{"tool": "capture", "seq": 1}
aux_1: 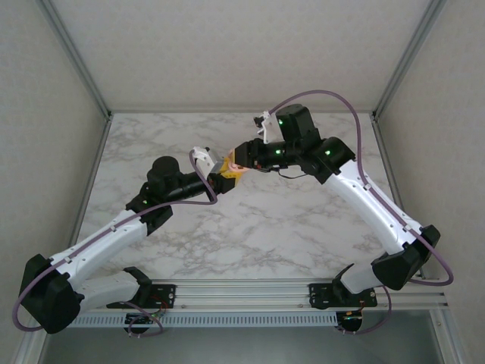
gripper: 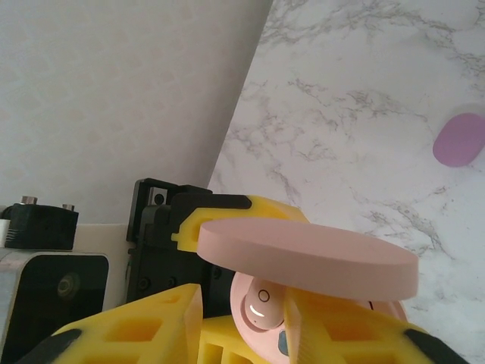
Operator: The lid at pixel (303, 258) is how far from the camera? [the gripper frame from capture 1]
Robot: approx. 6.3 cm
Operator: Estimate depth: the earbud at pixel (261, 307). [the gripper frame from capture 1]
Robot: approx. 9.7 cm
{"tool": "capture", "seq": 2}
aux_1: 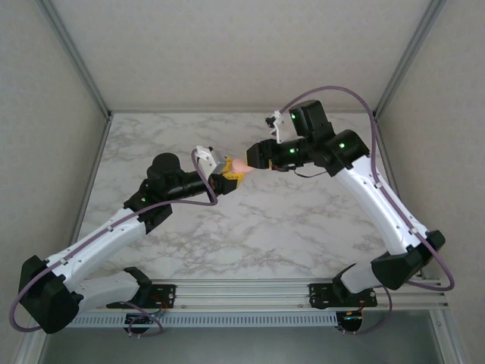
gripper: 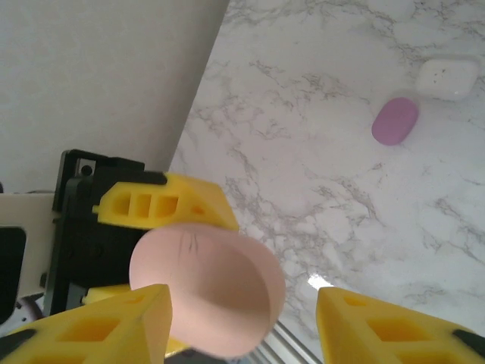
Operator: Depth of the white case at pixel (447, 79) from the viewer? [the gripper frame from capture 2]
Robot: approx. 33.4 cm
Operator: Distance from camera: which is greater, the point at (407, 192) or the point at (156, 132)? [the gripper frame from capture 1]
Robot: the point at (156, 132)
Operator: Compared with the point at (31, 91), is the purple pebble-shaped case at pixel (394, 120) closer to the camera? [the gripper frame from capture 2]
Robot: yes
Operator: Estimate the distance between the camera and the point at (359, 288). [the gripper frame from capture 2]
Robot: approx. 38.9 cm
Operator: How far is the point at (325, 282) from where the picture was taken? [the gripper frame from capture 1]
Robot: approx. 6.1 cm
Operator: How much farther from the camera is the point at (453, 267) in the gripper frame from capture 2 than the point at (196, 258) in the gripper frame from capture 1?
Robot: 16.7 cm
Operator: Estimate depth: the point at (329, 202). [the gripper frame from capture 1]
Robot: approx. 46.3 cm
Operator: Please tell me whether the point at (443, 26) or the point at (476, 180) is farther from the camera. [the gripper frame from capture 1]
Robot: the point at (443, 26)
